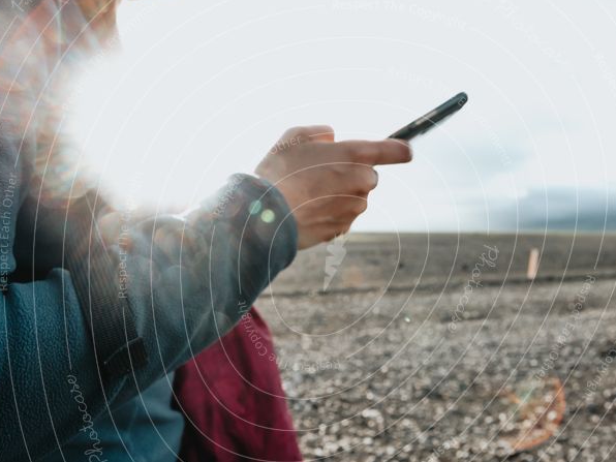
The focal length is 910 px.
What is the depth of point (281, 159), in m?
0.877
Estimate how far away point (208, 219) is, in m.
0.800
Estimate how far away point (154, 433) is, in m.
0.936
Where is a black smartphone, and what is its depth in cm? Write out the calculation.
Position in the image: (431, 118)
Edge pixels: (390, 137), (467, 96)
Size in pixels = √((467 − 390)² + (137 − 96)²) = 87 px
Actual size ≈ 9.5 cm
Distance from the camera = focal length × actual size ÷ size in pixels = 910 × 9.5 ÷ 87 = 99.4 cm
